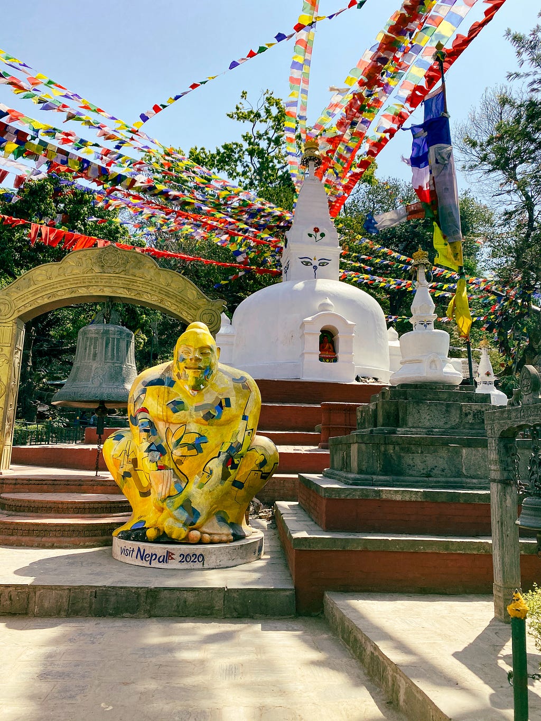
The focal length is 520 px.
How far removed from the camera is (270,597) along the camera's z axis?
411 centimetres

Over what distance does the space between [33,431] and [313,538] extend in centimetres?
1217

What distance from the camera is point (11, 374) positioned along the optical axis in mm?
7125

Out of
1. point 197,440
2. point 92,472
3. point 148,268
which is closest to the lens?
point 197,440

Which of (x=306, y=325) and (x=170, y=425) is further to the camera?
(x=306, y=325)

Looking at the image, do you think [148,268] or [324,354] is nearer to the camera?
[148,268]

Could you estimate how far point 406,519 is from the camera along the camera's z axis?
15.4 feet

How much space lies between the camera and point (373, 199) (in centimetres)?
3259

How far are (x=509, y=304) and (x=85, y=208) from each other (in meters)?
15.4

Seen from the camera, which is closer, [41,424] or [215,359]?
[215,359]

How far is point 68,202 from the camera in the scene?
18.8 metres

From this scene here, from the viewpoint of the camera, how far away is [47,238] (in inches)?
498

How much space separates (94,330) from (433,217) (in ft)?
16.0

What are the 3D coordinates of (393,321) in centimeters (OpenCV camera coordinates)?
(611, -194, 2559)

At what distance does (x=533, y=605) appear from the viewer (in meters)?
2.60

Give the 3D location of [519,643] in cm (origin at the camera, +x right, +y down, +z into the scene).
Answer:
(87, 98, 180)

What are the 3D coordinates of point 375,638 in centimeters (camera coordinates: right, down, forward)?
(62, 164, 303)

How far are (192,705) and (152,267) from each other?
521 centimetres

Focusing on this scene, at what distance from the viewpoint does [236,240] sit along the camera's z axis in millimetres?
17516

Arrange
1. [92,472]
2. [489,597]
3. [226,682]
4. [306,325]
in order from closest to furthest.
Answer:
[226,682], [489,597], [92,472], [306,325]

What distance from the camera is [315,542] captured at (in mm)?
4273

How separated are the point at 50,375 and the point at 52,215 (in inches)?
379

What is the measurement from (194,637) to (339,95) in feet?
48.3
